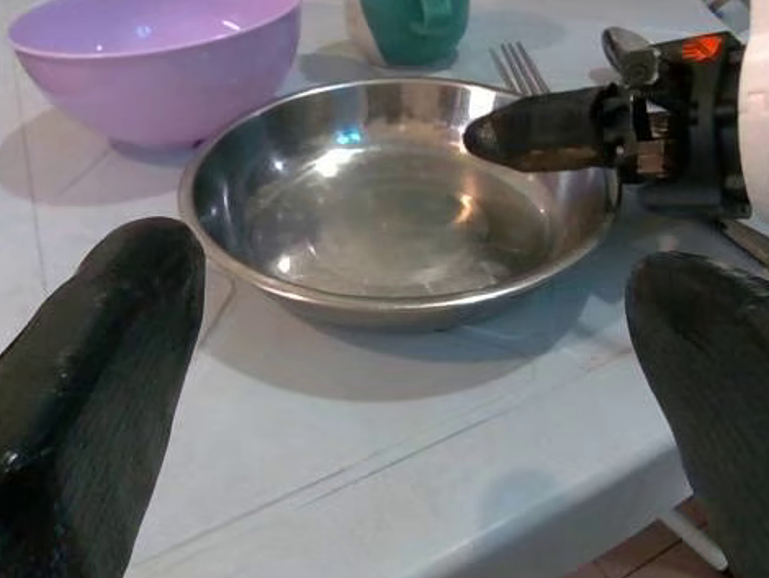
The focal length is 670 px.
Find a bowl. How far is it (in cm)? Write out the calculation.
Pixel: (159, 58)
Endpoints: (29, 74), (296, 45)
Apparent size = sqrt((296 - 29)^2 + (74 - 45)^2) = 269 px
Real size ≈ 11.9 cm
Distance from the camera = focal length * real size / apparent size = 670 * 11.9 / 269 = 29.6 cm
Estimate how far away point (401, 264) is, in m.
0.252
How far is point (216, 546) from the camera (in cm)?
16.6
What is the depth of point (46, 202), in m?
0.303
